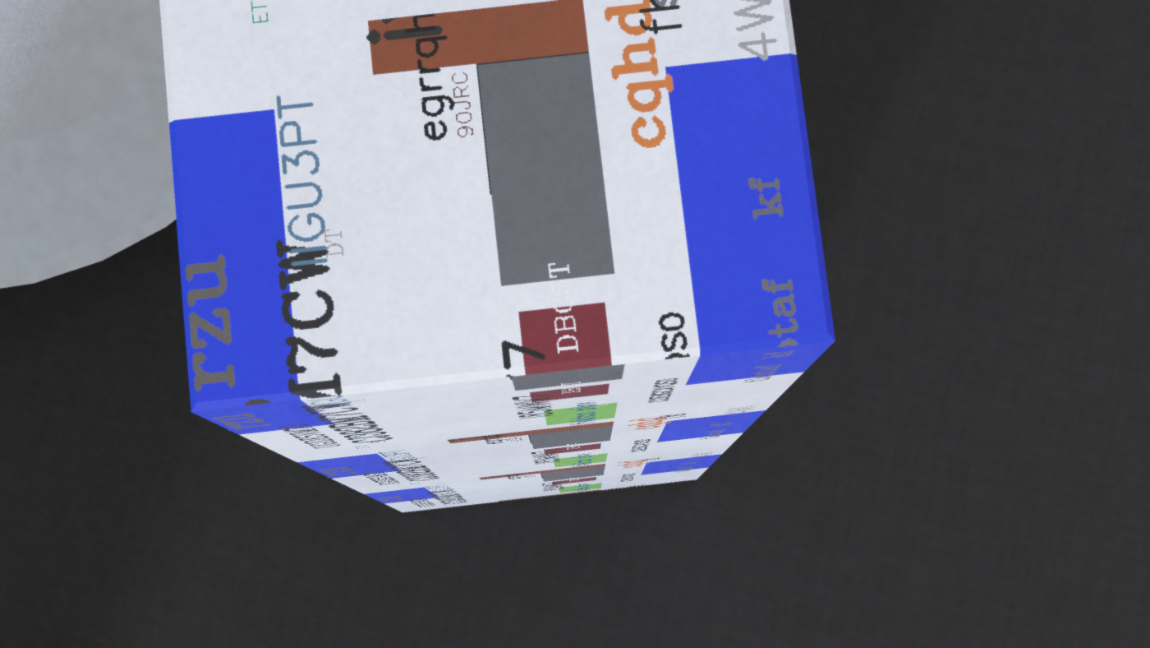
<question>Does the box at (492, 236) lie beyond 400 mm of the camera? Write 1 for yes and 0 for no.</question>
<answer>0</answer>
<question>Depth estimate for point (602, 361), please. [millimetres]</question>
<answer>179 mm.</answer>
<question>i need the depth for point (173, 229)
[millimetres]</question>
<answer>403 mm.</answer>
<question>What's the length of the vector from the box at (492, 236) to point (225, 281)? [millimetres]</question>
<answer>28 mm.</answer>
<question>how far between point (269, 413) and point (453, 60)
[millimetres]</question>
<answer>43 mm.</answer>
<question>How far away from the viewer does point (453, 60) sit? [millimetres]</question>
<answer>184 mm.</answer>
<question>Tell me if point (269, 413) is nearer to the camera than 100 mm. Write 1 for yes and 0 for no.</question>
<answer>0</answer>
